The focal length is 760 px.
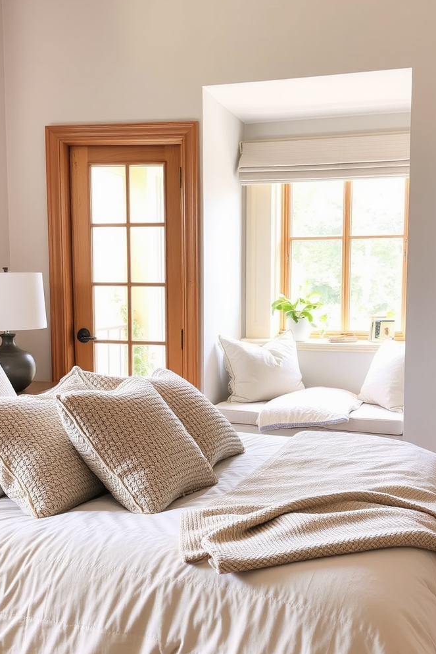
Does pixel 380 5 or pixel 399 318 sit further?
pixel 399 318

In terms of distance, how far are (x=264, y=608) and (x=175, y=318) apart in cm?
301

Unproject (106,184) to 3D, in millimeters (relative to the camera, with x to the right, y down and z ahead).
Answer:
(-652, -825, 4489)

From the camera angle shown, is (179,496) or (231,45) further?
(231,45)

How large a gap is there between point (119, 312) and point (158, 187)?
76cm

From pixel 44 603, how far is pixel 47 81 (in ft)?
11.3

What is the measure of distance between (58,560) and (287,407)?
2.79 m

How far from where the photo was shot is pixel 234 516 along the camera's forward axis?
1.83 metres

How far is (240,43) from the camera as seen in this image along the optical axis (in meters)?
4.11

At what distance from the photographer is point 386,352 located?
4.69 metres

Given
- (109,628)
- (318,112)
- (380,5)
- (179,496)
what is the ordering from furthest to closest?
(318,112) → (380,5) → (179,496) → (109,628)

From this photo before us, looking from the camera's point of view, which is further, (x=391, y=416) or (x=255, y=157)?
(x=255, y=157)

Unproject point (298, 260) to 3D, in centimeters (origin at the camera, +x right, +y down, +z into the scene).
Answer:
(57, -46, 543)

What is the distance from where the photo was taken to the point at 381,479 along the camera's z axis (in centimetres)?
215

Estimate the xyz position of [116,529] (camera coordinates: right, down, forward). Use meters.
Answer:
(-0.24, 0.48, 1.79)

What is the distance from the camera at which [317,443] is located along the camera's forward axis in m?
2.66

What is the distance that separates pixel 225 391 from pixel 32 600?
10.7ft

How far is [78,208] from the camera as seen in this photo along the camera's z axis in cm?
451

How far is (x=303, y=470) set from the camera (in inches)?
91.8

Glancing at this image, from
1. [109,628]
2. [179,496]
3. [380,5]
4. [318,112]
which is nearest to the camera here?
[109,628]

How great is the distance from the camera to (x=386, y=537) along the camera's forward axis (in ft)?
5.51

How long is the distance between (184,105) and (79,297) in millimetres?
1250

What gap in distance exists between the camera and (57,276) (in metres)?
4.47
